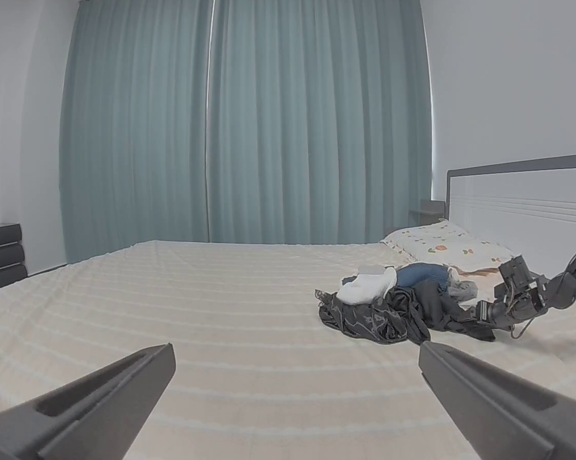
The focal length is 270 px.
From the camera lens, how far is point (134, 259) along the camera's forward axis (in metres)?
1.260

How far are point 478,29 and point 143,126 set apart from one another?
2443 mm

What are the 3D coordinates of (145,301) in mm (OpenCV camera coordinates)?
(-445, 227, 766)

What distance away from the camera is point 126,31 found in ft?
6.123

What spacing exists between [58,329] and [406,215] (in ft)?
6.781

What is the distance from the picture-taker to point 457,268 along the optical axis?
91.4 centimetres

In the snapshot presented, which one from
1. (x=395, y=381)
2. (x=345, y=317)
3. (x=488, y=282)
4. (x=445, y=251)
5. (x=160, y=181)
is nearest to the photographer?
(x=395, y=381)

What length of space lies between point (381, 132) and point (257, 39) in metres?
1.211

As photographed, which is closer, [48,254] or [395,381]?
[395,381]

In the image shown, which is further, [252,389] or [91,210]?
[91,210]

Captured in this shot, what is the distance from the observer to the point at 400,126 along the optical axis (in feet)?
5.962

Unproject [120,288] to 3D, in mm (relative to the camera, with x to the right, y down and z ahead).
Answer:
(-604, 215, 862)

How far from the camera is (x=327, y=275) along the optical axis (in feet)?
3.463

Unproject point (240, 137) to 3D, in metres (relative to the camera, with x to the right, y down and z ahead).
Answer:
(-0.363, -0.695, 1.926)

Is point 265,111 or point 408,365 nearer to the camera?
point 408,365

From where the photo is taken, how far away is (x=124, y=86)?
1.951 meters

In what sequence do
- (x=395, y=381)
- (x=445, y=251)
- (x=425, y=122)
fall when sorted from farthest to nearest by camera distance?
(x=425, y=122) > (x=445, y=251) > (x=395, y=381)

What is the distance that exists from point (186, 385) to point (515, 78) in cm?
152.0

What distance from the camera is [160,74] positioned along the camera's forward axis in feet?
6.252

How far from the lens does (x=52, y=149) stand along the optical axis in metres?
2.015

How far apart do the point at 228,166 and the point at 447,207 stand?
5.148 ft

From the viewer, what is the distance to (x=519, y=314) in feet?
1.360

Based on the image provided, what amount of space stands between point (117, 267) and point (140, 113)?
150.5 cm
